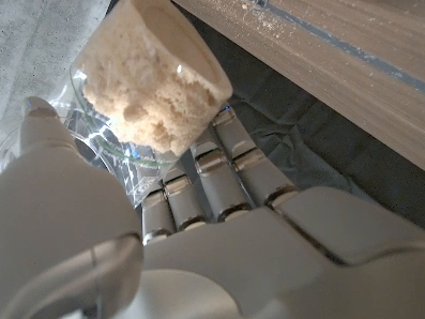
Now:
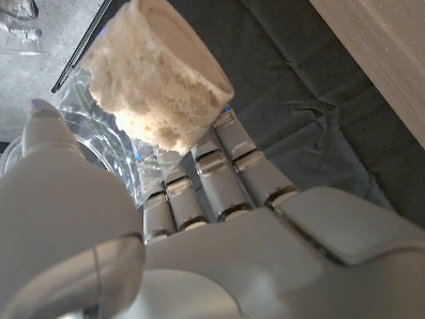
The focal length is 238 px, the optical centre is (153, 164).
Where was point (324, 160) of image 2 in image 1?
[301, 174]
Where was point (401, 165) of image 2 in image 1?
[369, 161]
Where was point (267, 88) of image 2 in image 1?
hidden
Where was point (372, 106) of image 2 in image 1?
[323, 117]
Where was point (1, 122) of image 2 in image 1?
out of view
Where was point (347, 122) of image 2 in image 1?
[308, 136]
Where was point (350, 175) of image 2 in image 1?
[328, 182]
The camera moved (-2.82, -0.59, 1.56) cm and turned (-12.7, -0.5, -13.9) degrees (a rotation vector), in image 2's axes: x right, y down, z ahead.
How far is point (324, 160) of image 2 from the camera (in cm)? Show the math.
Same point in image 1: (301, 174)
Lens distortion: small
Corrected for the turn = (301, 174) rotated by (12.7, 0.5, 13.9) degrees = (303, 157)
Shift in x = 303 − 324 = -21 px
Pixels from centre = 303 − 153 = 150 px
Depth = (focal length × move right − pixels from centre × move ahead) ÷ shift = (238 × (-2.82) − 150 × 1.56) ÷ (-21) = (-671.16 − 234) ÷ (-21) = -905.16 ÷ (-21) = 43.1 cm
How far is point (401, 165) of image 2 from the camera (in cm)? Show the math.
Same point in image 1: (369, 161)
Lens distortion: small
Corrected for the turn = (369, 161) rotated by (12.7, 0.5, 13.9) degrees = (374, 161)
Shift in x = 374 − 401 = -27 px
Pixels from centre = 374 − 153 = 221 px
Depth = (focal length × move right − pixels from centre × move ahead) ÷ shift = (238 × (-2.82) − 221 × 1.56) ÷ (-27) = (-671.16 − 344.76) ÷ (-27) = -1015.92 ÷ (-27) = 37.6 cm
